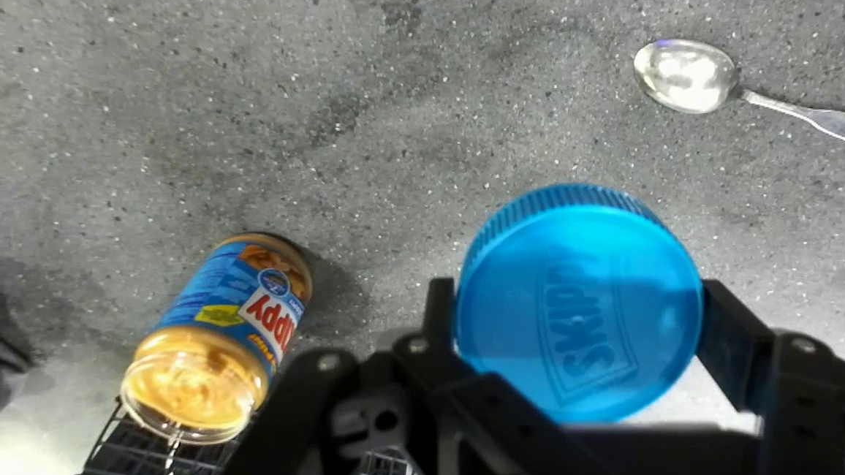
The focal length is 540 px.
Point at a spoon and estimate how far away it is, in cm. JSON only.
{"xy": [687, 77], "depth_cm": 30.0}
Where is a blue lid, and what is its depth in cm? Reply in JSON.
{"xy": [582, 295], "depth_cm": 15.2}
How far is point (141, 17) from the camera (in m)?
0.295
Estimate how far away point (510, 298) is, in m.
0.152
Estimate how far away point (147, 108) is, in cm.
32.3
